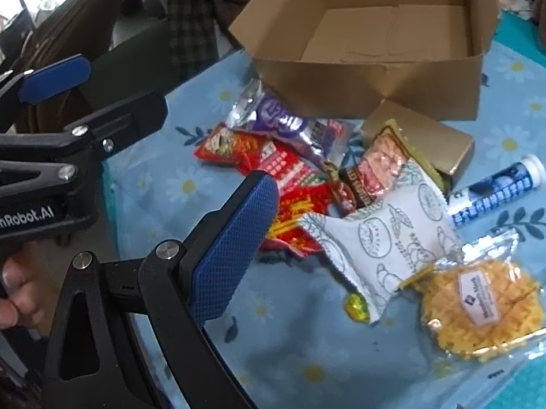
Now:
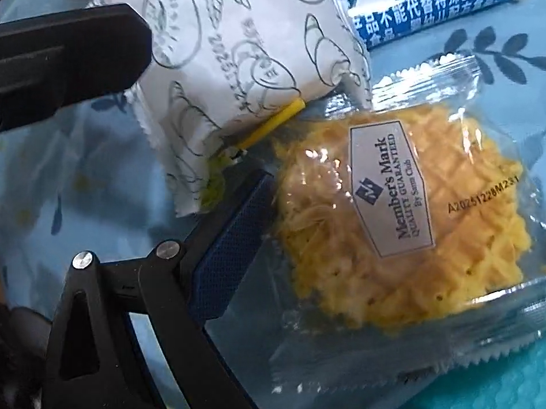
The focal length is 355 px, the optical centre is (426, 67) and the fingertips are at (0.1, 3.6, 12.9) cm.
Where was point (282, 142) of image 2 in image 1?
[422, 282]
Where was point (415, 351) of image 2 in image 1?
[494, 364]
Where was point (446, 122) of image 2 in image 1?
[501, 266]
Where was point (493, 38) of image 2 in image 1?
[524, 214]
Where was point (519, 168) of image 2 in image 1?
[538, 284]
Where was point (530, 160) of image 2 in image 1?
[545, 280]
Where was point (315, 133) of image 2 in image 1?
[438, 277]
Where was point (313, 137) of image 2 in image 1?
[438, 279]
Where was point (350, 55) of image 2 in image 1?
[456, 241]
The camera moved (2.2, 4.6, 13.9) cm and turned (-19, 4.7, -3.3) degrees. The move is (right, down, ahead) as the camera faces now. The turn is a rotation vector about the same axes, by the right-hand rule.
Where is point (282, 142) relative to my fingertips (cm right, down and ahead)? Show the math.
In image 1: (422, 282)
Lens distortion: significant, but it mostly cancels in the depth
Without the rotation = (422, 282) rotated by (19, -4.7, 3.3) degrees = (387, 143)
Disparity in x = 387 − 282 = 105 px
Pixels from centre = 387 − 426 = -39 px
Depth = (focal length × move right − pixels from centre × move ahead) / disparity = (355 × 2.2 − (-39) × 13.9) / 105 = (781 − (-542.1)) / 105 = 1323.1 / 105 = 12.6 cm
Right of the camera ≈ -5.5 cm
Down from the camera ≈ 2.9 cm
Offset = (right, down, depth) − fingertips = (-5.5, 2.9, 12.6) − (0.1, 3.6, 12.9) = (-5.6, -0.7, -0.3) cm
Between the fingers? no
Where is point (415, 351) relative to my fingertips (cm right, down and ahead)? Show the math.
In image 1: (494, 364)
Lens distortion: too large to triangulate
Depth ≈ 8.3 cm
Right of the camera ≈ -0.3 cm
Down from the camera ≈ 8.6 cm
Offset = (right, down, depth) − fingertips = (-0.3, 8.6, 8.3) − (0.1, 3.6, 12.9) = (-0.4, 5.0, -4.6) cm
Between the fingers? no
